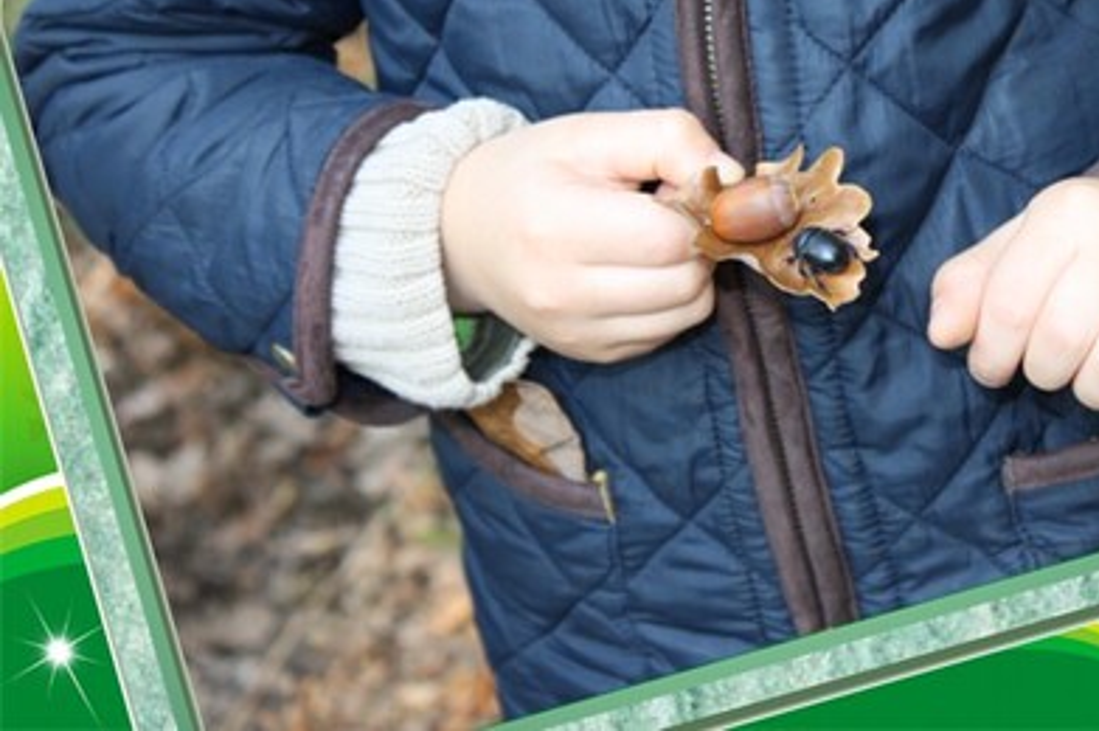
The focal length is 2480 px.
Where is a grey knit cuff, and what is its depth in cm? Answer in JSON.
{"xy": [414, 268], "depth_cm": 62.8}
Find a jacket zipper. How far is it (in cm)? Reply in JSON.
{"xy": [737, 136], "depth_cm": 61.8}
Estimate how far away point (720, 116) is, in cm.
61.8
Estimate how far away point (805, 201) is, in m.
0.60
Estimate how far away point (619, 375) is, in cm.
65.5
